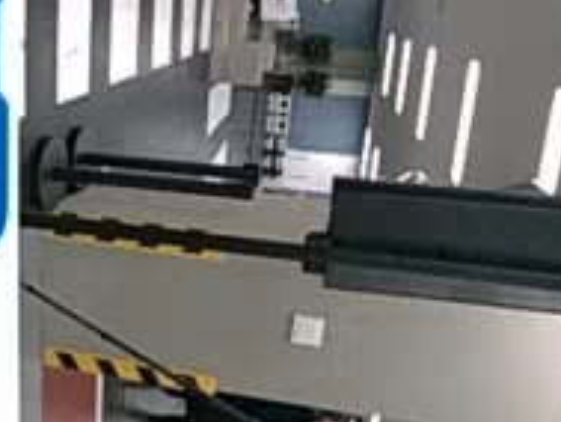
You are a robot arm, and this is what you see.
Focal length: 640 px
Q: Need depth of the surface at (93, 245) from the camera.
Options: 272 cm | 502 cm
A: 272 cm
Q: the depth at the surface at (22, 334)?
Options: 685 cm | 261 cm | 1110 cm | 423 cm
A: 261 cm
Q: How far is it from the surface at (209, 167) over to the surface at (298, 298)?
Options: 65 cm | 35 cm | 19 cm
A: 65 cm
Q: How far off is the surface at (209, 167) from whoever took this picture?
Options: 1093 cm | 531 cm | 125 cm | 258 cm
A: 258 cm
Q: I'd like the distance from the camera to the surface at (298, 298).
Options: 272 cm | 514 cm | 144 cm
A: 272 cm
Q: Camera-to-surface at (494, 31) range?
Options: 315 cm | 613 cm
A: 613 cm
Q: Judging by depth only, is the surface at (422, 322) nearer to the viewer than the surface at (485, 84)?
Options: Yes | No
A: Yes
